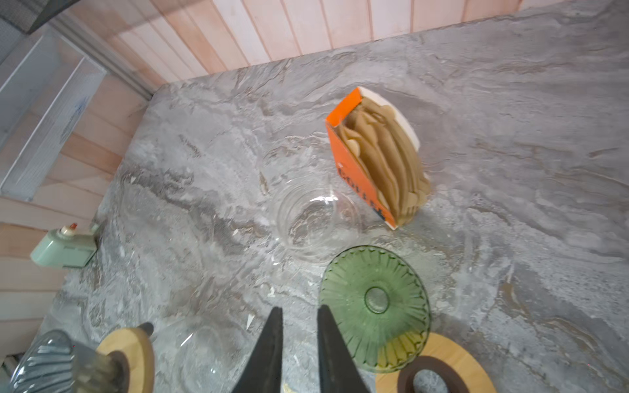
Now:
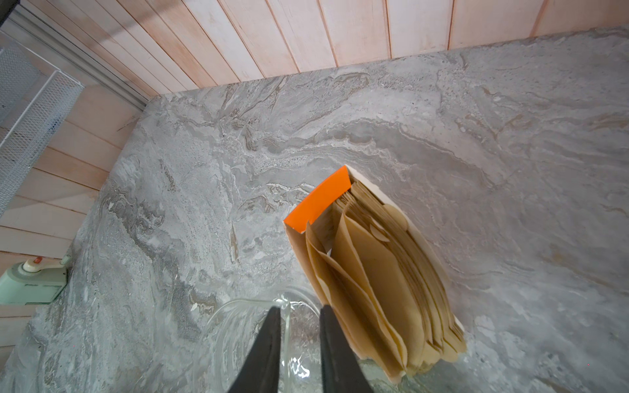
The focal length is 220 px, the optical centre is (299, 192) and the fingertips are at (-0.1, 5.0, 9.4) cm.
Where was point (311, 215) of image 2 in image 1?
[341, 116]
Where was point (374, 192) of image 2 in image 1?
[375, 100]
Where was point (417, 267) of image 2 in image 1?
[401, 141]
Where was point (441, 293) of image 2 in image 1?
[415, 158]
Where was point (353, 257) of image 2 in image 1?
[367, 133]
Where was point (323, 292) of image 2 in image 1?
[353, 154]
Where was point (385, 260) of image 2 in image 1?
[384, 133]
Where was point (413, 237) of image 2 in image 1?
[398, 122]
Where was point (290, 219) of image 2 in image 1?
[328, 120]
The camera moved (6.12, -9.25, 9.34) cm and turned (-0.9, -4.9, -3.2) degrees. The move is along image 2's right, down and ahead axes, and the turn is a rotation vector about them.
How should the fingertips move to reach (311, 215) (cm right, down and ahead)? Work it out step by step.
Same point in image 1: (341, 116)
Lens distortion: small, but non-square pixels can throw off triangulation
Estimated depth ≈ 14.1 cm
Right of the camera = (x − centre x) × depth / focal length = (311 − 299) × 14.1 / 220 = 0.8 cm
Down from the camera = (y − centre y) × depth / focal length = (215 − 192) × 14.1 / 220 = 1.5 cm
Offset = (right, down, depth) − fingertips = (0.8, 1.5, 14.1) − (-0.1, 5.0, 9.4) = (0.9, -3.5, 4.7) cm
Between the fingers? no
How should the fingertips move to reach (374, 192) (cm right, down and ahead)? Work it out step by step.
Same point in image 1: (375, 100)
Lens distortion: small, but non-square pixels can throw off triangulation
Estimated depth ≈ 13.3 cm
Right of the camera = (x − centre x) × depth / focal length = (374 − 299) × 13.3 / 220 = 4.5 cm
Down from the camera = (y − centre y) × depth / focal length = (192 − 192) × 13.3 / 220 = 0.0 cm
Offset = (right, down, depth) − fingertips = (4.5, 0.0, 13.3) − (-0.1, 5.0, 9.4) = (4.6, -5.0, 3.9) cm
Between the fingers? no
